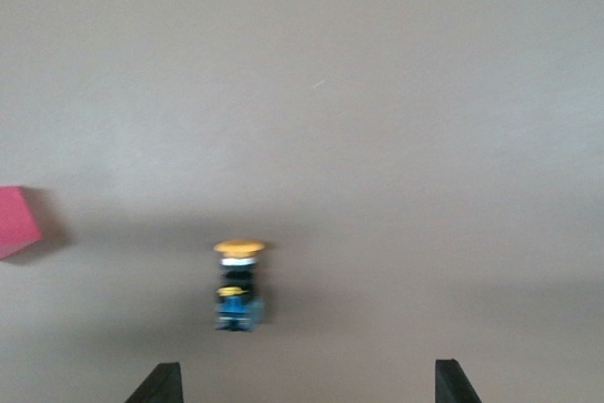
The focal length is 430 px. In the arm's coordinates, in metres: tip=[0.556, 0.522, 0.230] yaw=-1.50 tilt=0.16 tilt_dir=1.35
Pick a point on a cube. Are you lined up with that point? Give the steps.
Cube: pixel (8, 225)
Where the gripper would land: (362, 259)
Offset right in the image ~ -0.315 m
Offset up in the image ~ 0.033 m
Image right, in the arm's axes = (cos(yaw), sin(yaw)) = (cos(-1.50), sin(-1.50)) = (0.071, -0.997)
Image up, in the arm's axes = (-sin(yaw), cos(yaw)) = (0.997, 0.071)
Move = offset right * image right + offset up * image up = -0.315 * (0.071, -0.997) + 0.033 * (0.997, 0.071) = (0.011, 0.316) m
Goal = tip + move = (0.556, 0.522) + (0.011, 0.316) = (0.567, 0.838) m
Length of the move = sqrt(0.011**2 + 0.316**2) = 0.316 m
Lined up (within 0.02 m)? 0.316 >= 0.02, so no
